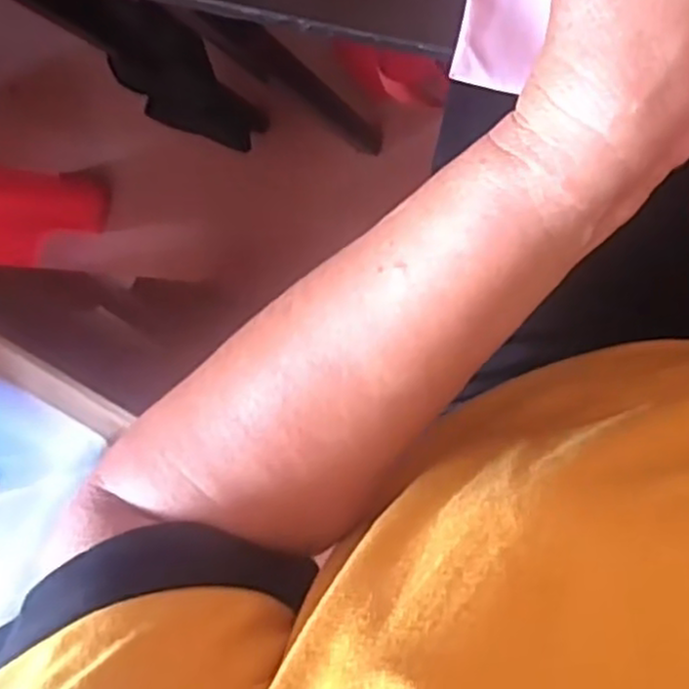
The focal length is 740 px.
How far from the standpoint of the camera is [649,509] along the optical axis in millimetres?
192

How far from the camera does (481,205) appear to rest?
204mm

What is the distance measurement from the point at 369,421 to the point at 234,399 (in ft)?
0.152

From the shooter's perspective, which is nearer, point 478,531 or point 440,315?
point 478,531

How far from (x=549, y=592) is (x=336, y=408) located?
10.0cm

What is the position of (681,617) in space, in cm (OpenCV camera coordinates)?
(7.9, 6.3, 16.6)

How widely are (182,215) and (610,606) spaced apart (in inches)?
44.06

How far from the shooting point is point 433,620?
17.9cm

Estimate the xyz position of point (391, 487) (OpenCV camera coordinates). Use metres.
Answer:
(0.020, 0.050, 0.275)

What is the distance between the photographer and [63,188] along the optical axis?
3.971 feet

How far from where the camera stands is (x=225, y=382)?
271mm

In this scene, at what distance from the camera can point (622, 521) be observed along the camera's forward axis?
7.48 inches

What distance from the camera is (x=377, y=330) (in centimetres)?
23.6

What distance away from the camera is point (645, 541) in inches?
7.23

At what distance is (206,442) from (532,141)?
15.2 centimetres

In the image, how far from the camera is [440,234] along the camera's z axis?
0.215 metres

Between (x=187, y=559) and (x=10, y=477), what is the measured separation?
0.838 ft

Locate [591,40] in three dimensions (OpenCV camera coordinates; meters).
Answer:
(0.064, -0.078, 0.173)

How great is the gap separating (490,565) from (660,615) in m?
0.042
